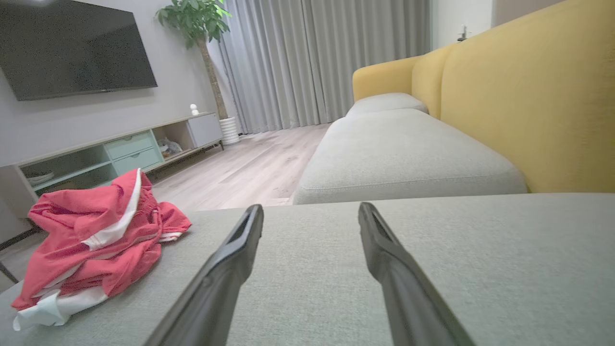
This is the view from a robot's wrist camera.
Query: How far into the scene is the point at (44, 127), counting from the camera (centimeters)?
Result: 165.5 centimeters.
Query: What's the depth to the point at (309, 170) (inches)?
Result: I'd estimate 27.8 inches.
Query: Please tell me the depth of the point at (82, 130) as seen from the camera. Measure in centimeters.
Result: Maybe 189.7 centimeters.
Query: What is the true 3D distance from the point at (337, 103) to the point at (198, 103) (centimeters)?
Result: Estimated: 195.9 centimeters.
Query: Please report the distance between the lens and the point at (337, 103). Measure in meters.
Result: 3.537 meters from the camera.
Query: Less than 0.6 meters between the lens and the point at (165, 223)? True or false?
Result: true
